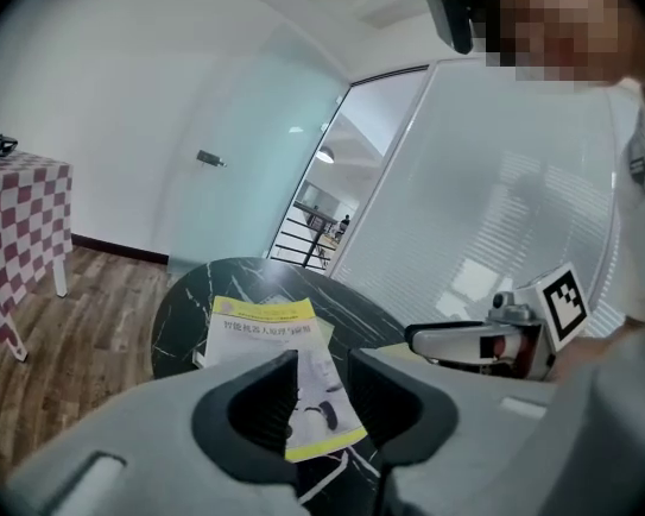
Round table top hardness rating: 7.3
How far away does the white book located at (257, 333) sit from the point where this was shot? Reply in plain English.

Relative to the camera, the white book located at (257, 333) sits at a depth of 0.26 m.

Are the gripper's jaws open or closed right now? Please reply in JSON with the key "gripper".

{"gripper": "open"}

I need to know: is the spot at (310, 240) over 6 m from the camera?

no

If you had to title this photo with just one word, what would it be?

Reaching

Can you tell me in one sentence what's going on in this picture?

A gripper with dark jaws points at a dark marbled table with a yellow-and-white book on it, in a room with frosted glass panels and a wooden floor.

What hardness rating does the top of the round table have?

The round table top has a hardness rating of 7.3.

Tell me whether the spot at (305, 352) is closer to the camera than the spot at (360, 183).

yes

